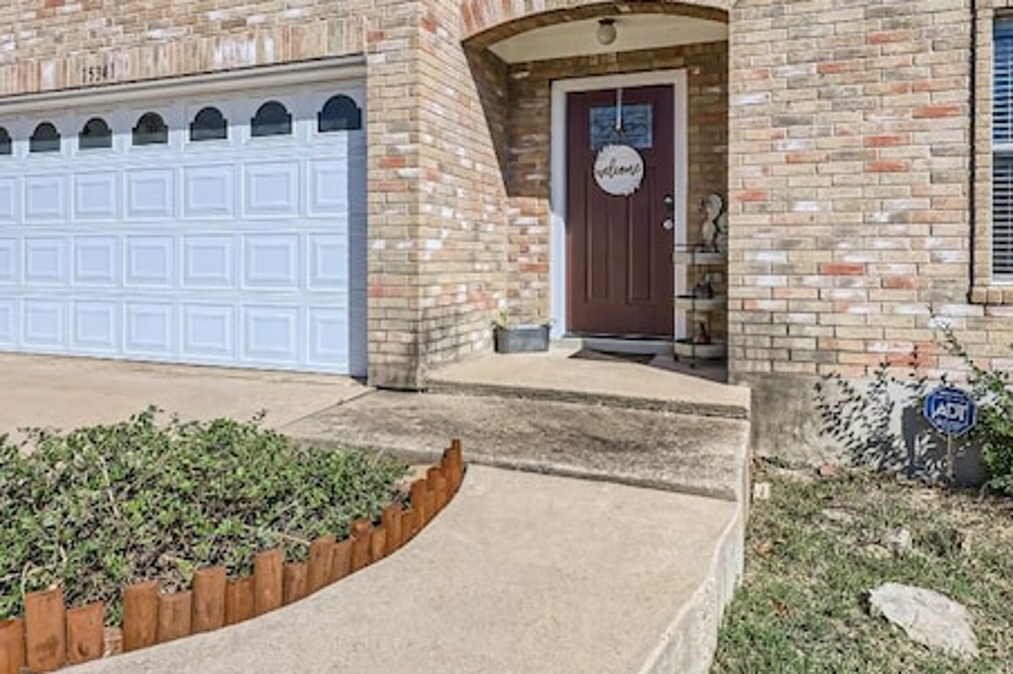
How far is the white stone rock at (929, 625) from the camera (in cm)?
268.6
